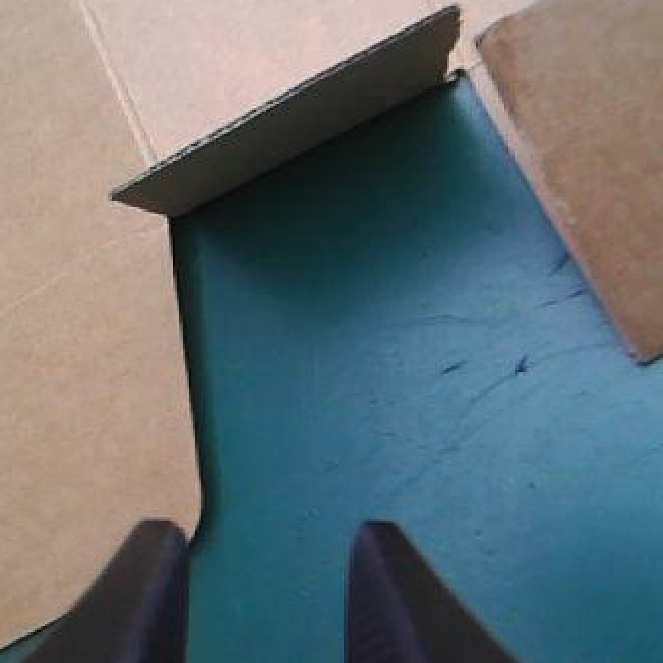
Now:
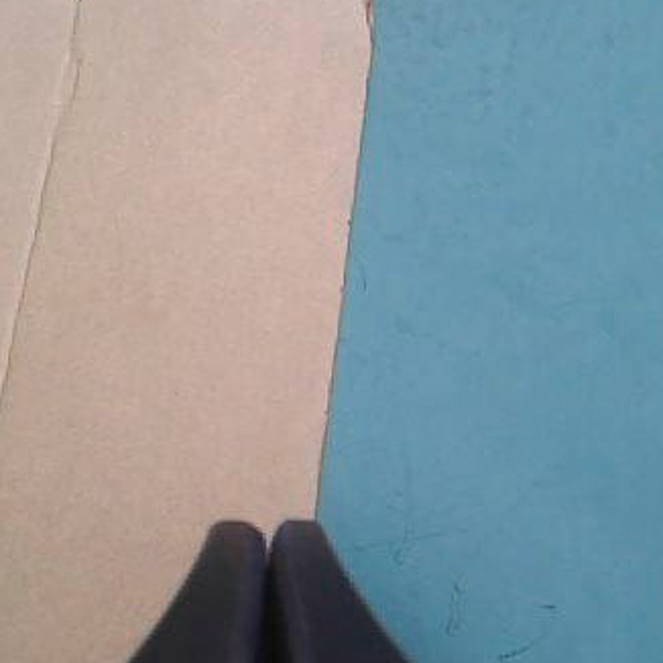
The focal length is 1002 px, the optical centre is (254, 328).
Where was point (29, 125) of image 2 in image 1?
out of view
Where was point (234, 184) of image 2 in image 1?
out of view
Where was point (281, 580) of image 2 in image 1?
on the gripper
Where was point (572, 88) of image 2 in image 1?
out of view
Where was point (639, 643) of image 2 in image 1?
out of view
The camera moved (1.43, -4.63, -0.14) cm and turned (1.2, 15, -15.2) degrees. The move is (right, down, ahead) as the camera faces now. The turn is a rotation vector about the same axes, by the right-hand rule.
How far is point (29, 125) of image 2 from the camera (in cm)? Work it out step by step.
In image 1: out of view, so can't triangulate
Depth ≈ 33.1 cm
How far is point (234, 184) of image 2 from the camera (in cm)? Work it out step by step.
In image 1: out of view, so can't triangulate
Depth ≈ 32.1 cm
